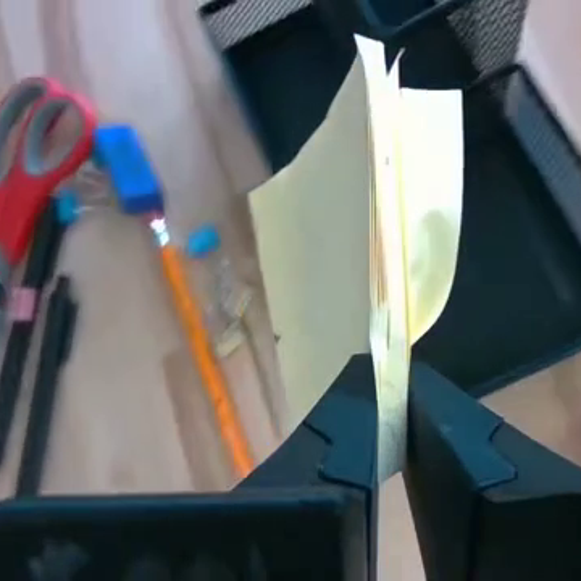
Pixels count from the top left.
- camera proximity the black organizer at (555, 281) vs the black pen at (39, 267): black organizer
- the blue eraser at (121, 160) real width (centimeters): 2
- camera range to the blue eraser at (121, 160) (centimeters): 26
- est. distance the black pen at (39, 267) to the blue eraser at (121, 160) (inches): 3
